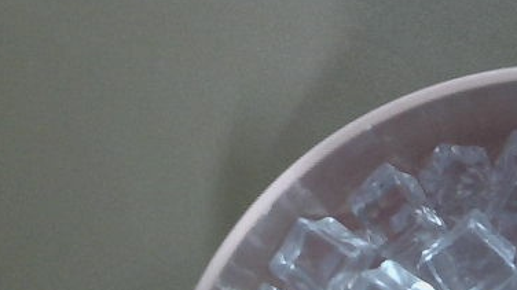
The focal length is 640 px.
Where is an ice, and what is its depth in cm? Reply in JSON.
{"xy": [470, 259], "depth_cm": 20.1}
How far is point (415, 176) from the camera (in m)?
0.210
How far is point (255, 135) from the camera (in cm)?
25.3
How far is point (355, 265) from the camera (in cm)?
20.2
